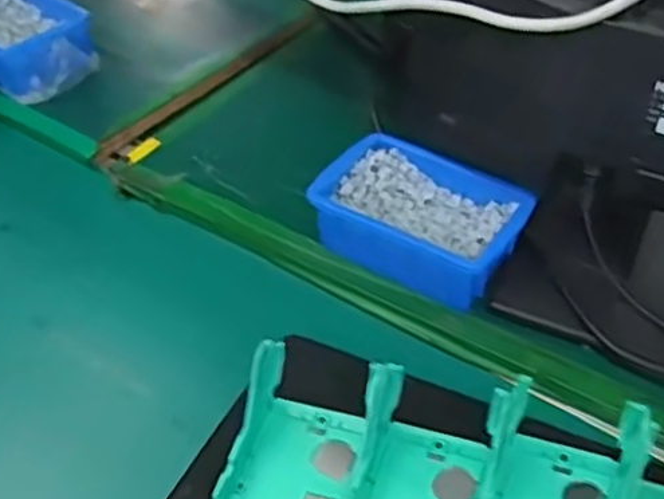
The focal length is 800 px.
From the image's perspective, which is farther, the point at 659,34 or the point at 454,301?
the point at 454,301

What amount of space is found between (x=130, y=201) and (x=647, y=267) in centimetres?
42.9

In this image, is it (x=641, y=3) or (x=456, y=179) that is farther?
(x=456, y=179)

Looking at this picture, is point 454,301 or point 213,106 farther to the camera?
point 213,106

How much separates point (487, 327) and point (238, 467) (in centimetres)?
19.6

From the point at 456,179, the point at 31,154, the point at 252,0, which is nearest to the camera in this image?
the point at 456,179

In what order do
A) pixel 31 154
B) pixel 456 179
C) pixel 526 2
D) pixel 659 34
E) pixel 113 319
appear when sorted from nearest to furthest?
1. pixel 659 34
2. pixel 526 2
3. pixel 456 179
4. pixel 31 154
5. pixel 113 319

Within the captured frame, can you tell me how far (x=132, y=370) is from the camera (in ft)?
2.748

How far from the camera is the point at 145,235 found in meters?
0.732

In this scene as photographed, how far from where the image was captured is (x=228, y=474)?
0.468 metres

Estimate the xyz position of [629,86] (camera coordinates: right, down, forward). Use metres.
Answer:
(0.185, -0.101, 0.490)

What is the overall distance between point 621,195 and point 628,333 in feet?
0.328

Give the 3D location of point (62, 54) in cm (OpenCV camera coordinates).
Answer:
(-24.9, -18.0, 78.3)

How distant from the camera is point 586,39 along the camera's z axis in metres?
0.497

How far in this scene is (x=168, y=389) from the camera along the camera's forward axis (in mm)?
845

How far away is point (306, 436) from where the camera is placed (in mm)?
500

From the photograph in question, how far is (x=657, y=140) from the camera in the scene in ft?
1.623

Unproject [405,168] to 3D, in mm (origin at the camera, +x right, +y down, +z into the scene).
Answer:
(58, -63, 626)

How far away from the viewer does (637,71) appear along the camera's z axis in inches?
18.97

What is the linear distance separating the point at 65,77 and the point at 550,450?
570 mm

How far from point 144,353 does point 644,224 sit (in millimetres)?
517

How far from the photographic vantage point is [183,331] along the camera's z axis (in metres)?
0.805

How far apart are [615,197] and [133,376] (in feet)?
1.747
